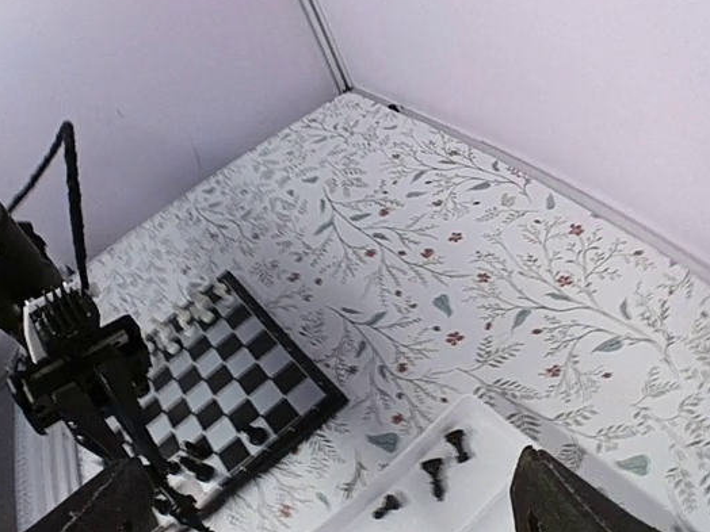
### How far in the gripper's pointing direction does the white tray at pixel (x=424, y=527) lie beyond the fingertips?
(A) 0.137 m (B) 0.204 m
(A) 0.137 m

### Robot, how far are your fingertips from the black chessman at pixel (x=431, y=466)?
(A) 0.305 m (B) 0.110 m (C) 0.184 m (D) 0.066 m
(A) 0.305 m

### in the cam frame, jaws up or down toward the white tray at pixel (x=424, y=527)
(A) down (B) up
(A) down

### What is the depth gap between the gripper fingertips and the black pawn at pixel (x=392, y=504), along the approach direction only?
(A) 0.090 m (B) 0.050 m (C) 0.161 m (D) 0.287 m
(C) 0.161 m

### Relative to the gripper's current aim, how far over and up or down is the black pawn at pixel (x=392, y=504)?
(A) right: 0.058 m, down: 0.255 m (B) left: 0.058 m, up: 0.255 m (C) left: 0.058 m, down: 0.255 m (D) right: 0.058 m, up: 0.255 m
(A) right: 0.058 m, down: 0.255 m

### If I wanted my jaws lined up with the white tray at pixel (x=424, y=527), how far would I slide sideways?
(A) left: 0.083 m (B) right: 0.083 m
(B) right: 0.083 m

